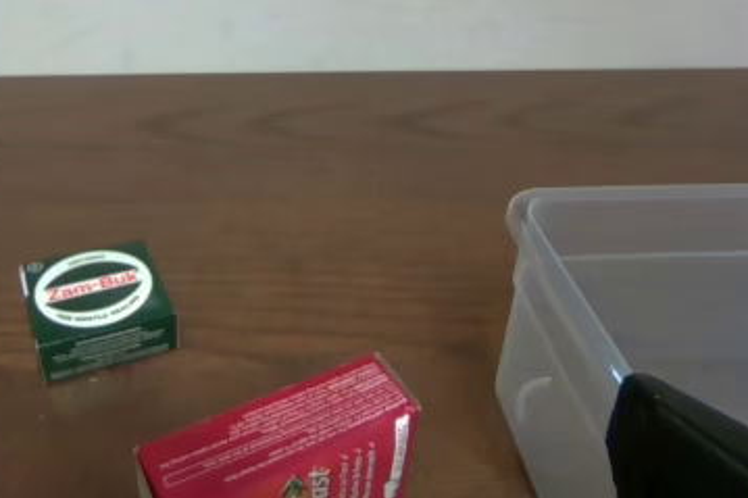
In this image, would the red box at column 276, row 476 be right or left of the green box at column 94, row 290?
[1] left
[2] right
[2]
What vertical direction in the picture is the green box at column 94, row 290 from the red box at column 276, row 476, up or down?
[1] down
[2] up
[2]
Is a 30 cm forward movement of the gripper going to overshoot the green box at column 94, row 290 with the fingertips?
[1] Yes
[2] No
[1]
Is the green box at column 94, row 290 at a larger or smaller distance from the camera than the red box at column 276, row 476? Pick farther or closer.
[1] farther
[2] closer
[1]
